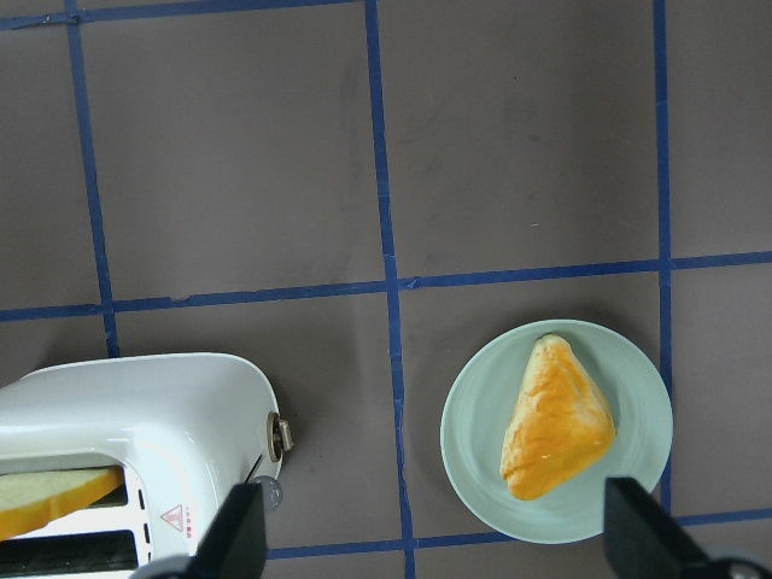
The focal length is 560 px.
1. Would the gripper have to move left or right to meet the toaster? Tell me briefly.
From the hand's current position, the toaster is to the left.
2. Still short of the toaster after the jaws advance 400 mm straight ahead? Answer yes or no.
no
